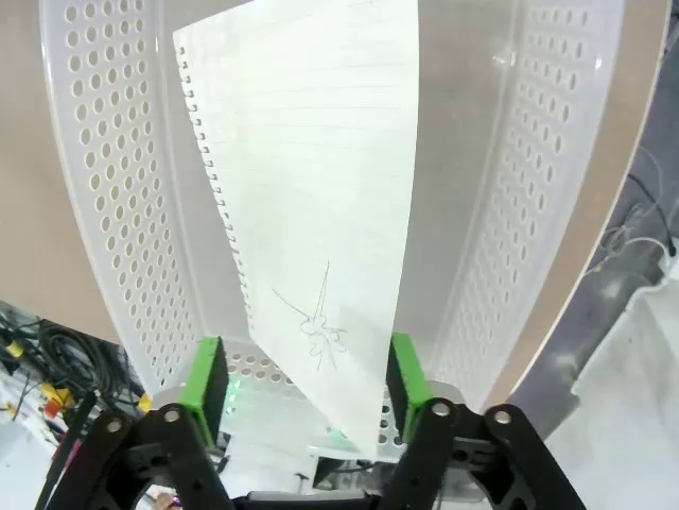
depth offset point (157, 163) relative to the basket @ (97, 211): 4.3 cm.
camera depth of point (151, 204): 21.0 cm.
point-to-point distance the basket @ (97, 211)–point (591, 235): 27.6 cm.
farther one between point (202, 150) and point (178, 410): Point (202, 150).
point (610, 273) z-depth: 117.8 cm.
